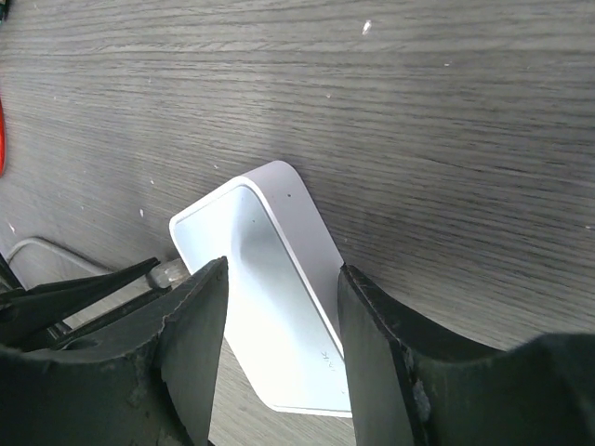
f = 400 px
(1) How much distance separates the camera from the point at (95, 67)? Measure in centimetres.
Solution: 21.1 centimetres.
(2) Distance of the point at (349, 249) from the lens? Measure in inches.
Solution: 6.1 inches.
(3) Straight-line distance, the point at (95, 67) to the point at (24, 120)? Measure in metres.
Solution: 0.125 metres.
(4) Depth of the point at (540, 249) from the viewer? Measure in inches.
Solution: 4.5 inches.
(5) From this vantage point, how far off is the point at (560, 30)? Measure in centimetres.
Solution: 9.3 centimetres.
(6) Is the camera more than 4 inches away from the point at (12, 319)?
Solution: Yes.
